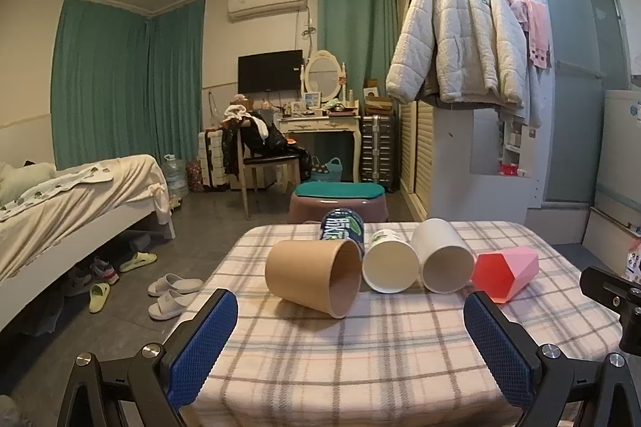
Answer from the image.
Question: Looking from the camera, where would a wedge on the brown paper cup at [311, 277] stop it from drifting sideways into the pink faceted cup at [507, 272], right or left?
Answer: right

Question: A person stands across from the camera looking straight at it. To that person, is the dark green-labelled can at [341, 226] on the left or right side of the pink faceted cup at [507, 272]?
Answer: right

Question: If you stood facing the lens, would the dark green-labelled can at [341, 226] be on your right compared to the plain white cup at [444, 259]?
Answer: yes

Question: Where should a text box go to avoid covering the plain white cup at [444, 259], right or left?
Answer: left

